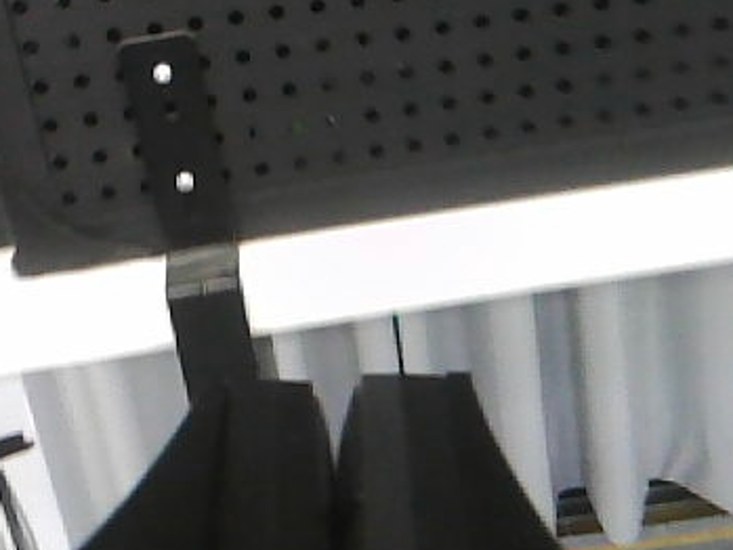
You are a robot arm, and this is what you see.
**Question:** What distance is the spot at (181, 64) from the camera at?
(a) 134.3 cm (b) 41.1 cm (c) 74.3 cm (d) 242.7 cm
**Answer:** b

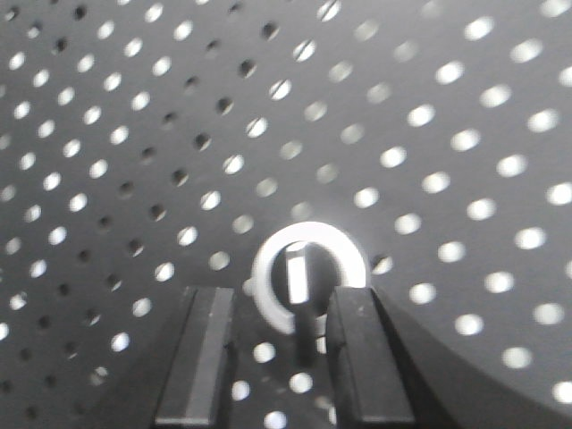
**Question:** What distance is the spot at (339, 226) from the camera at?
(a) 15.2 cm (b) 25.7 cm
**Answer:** a

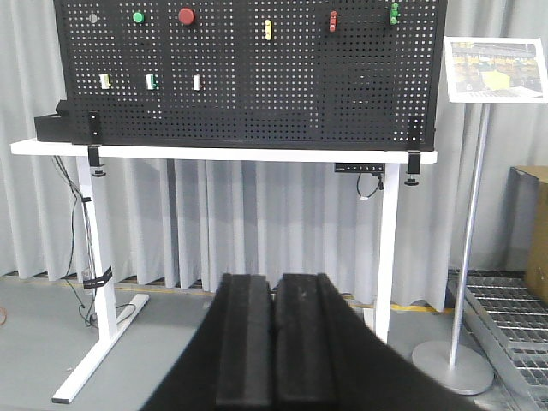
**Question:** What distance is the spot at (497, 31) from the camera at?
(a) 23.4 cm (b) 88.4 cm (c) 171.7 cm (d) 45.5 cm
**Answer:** c

